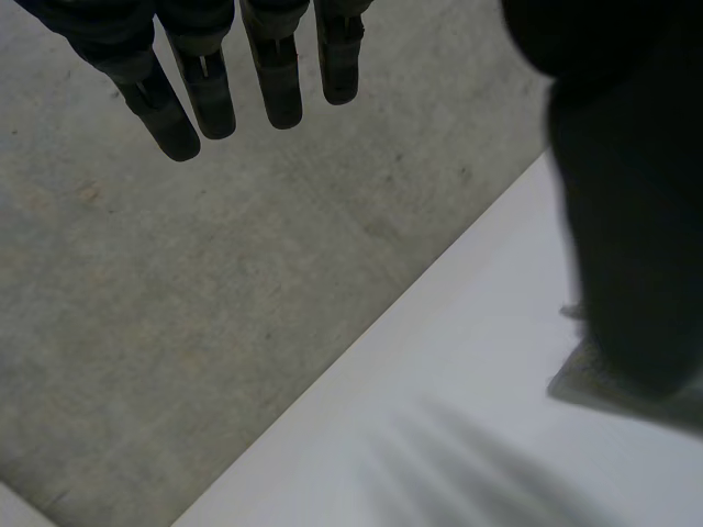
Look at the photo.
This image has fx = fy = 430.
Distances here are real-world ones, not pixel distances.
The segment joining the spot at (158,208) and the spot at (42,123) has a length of 17.6 cm.
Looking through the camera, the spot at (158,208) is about 59.9 cm away.
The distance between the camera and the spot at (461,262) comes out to 63.0 cm.
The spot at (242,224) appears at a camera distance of 63.1 cm.
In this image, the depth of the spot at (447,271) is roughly 64.4 cm.
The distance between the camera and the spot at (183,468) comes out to 61.1 cm.
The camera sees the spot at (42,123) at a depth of 55.7 cm.
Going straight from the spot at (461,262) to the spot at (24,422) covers 62.7 cm.
